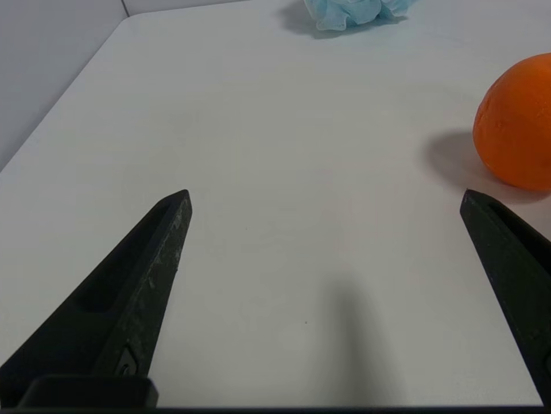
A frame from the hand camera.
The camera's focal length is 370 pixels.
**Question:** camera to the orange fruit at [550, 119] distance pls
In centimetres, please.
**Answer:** 18.0cm

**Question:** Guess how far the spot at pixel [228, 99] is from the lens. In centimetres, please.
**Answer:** 35.2cm

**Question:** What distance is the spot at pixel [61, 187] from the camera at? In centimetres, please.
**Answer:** 29.0cm

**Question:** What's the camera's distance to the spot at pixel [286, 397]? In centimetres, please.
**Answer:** 16.2cm

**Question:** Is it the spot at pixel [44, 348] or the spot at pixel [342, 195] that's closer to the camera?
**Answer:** the spot at pixel [44, 348]

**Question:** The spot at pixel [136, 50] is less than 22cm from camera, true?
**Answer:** no

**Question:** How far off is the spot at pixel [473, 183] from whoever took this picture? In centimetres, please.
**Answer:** 23.3cm

